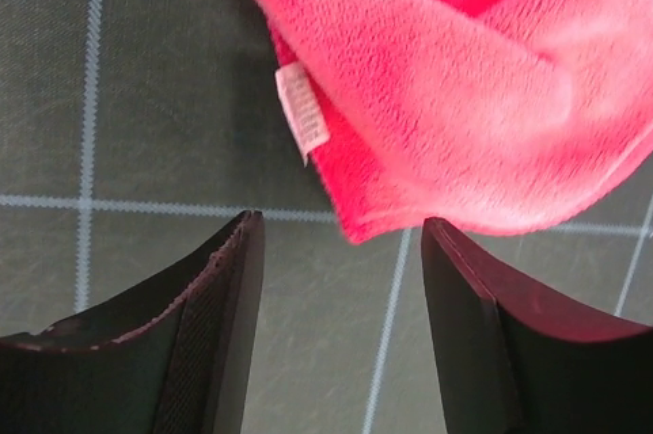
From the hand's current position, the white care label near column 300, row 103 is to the left.
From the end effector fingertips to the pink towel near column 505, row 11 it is 8.2cm.
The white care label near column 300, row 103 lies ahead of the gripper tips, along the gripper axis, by 2.8cm.
